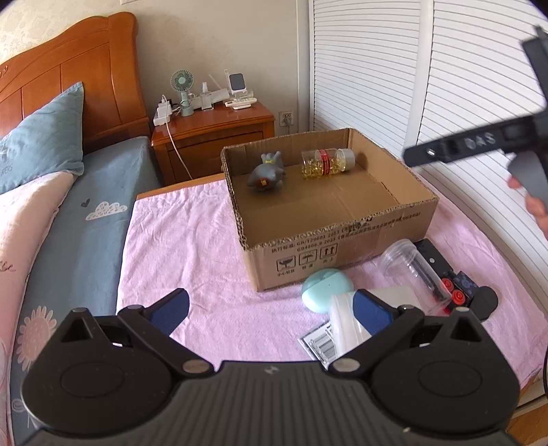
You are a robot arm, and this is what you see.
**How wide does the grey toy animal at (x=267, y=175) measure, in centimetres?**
5.2 centimetres.

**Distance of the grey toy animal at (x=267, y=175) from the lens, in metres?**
0.373 metres.

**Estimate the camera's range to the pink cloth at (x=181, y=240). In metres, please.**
0.359 metres.

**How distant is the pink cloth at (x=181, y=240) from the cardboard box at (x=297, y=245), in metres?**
0.192 metres.

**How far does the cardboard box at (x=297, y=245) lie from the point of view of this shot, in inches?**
9.7 inches.

